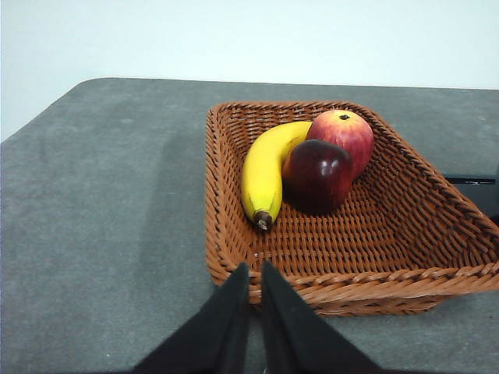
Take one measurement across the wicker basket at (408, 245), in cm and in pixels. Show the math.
Physical size ≈ 19.7 cm
Opposite edges: (206, 208), (477, 208)
Apparent size = 477 − 206 = 271 px
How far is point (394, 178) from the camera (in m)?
0.341
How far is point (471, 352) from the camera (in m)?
0.234
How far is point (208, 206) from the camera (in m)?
0.255
